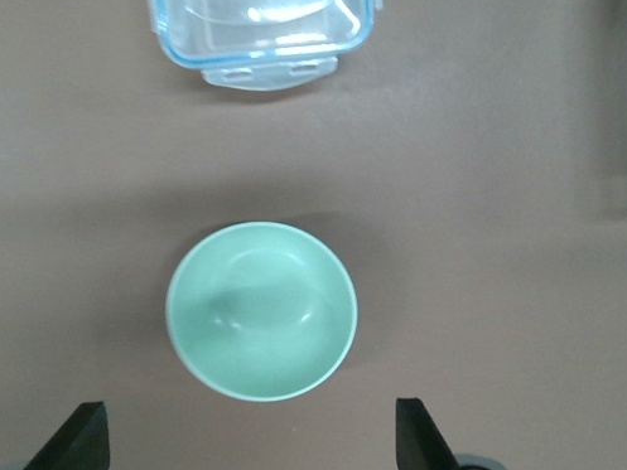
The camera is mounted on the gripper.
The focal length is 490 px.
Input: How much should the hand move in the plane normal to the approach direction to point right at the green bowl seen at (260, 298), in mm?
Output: 7 mm left; 22 mm down
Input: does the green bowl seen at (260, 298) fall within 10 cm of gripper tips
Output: no
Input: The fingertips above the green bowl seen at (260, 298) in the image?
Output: no
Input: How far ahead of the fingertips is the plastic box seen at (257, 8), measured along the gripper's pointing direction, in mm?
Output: approx. 178 mm
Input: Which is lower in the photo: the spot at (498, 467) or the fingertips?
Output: the spot at (498, 467)
